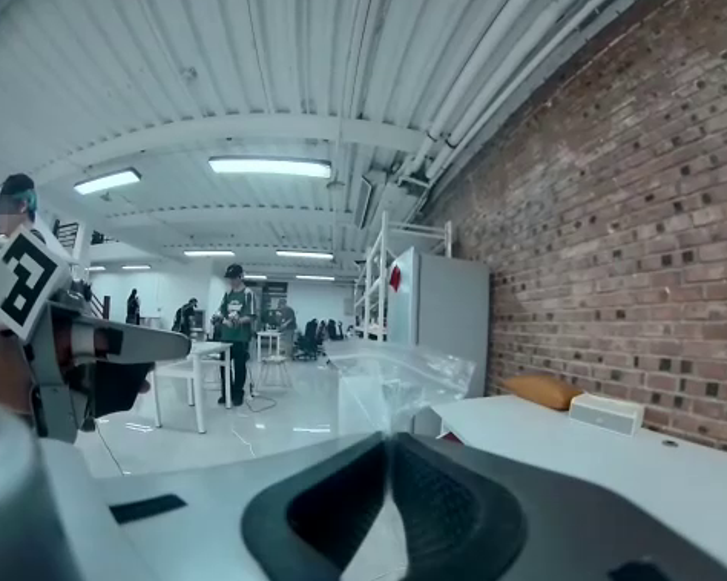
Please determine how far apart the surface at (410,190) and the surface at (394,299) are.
~153 cm
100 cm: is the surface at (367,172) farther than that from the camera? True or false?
true
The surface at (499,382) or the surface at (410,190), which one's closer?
the surface at (499,382)
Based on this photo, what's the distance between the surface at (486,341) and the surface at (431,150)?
~175 cm
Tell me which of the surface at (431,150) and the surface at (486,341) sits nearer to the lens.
the surface at (486,341)
